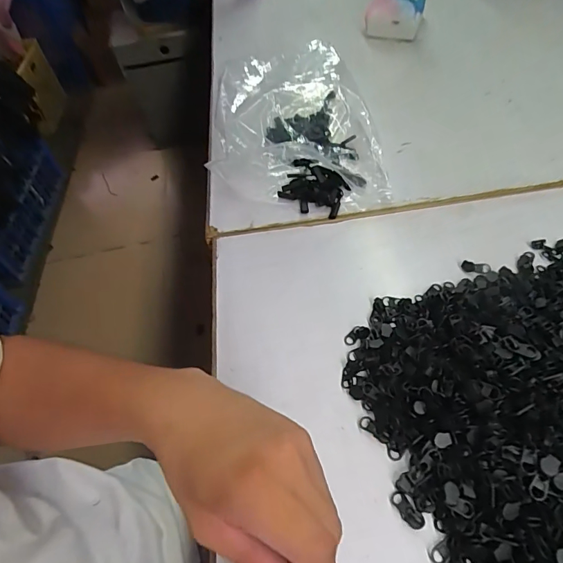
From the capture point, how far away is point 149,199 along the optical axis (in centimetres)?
179.5

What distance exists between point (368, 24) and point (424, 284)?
1.886ft

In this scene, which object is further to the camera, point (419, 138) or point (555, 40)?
point (555, 40)

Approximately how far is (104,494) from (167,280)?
1.20 meters

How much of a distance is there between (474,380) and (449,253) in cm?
15.8

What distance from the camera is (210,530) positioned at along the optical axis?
8.77 inches

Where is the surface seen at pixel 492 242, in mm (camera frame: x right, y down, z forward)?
(225, -42, 425)

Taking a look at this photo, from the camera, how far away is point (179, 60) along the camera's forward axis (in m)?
1.60

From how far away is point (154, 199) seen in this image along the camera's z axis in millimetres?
1795

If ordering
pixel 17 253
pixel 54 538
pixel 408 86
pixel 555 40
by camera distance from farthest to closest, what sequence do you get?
pixel 17 253, pixel 555 40, pixel 408 86, pixel 54 538

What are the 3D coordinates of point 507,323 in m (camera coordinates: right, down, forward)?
(0.186, 0.034, 0.333)

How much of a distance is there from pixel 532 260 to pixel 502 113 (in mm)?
275

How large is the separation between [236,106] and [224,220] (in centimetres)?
18.4

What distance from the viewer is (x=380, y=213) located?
18.70 inches

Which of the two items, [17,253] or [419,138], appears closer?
[419,138]

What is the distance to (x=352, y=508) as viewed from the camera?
313 mm

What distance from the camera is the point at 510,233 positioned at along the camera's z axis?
43.1cm

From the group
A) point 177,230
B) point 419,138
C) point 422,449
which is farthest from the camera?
point 177,230

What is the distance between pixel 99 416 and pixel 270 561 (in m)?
0.15

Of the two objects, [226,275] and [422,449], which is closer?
[422,449]

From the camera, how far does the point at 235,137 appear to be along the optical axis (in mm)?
547

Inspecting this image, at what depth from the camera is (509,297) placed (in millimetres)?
361

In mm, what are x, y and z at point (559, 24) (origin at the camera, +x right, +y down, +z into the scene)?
(519, -479, 702)
